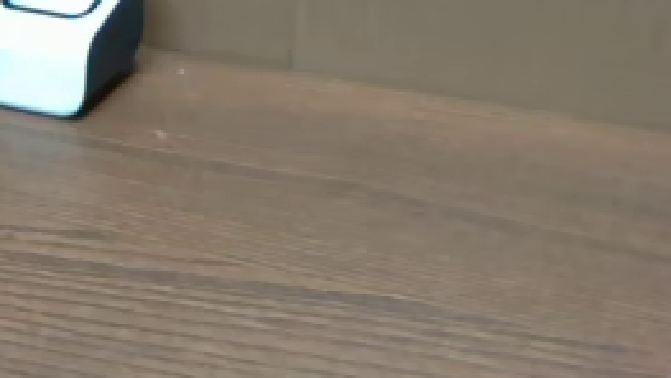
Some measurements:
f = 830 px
Operator: What's the camera depth reading for the point at (x=669, y=287)?
A) 0.307 metres B) 0.446 metres C) 0.647 metres D) 0.211 metres
Robot: B
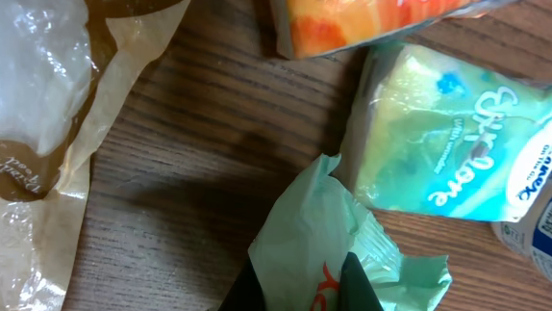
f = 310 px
Operator: What's the camera depth reading for the crumpled pale green packet at pixel (x=304, y=224)?
A) 0.129 metres B) 0.079 metres C) 0.211 metres D) 0.345 metres
Robot: B
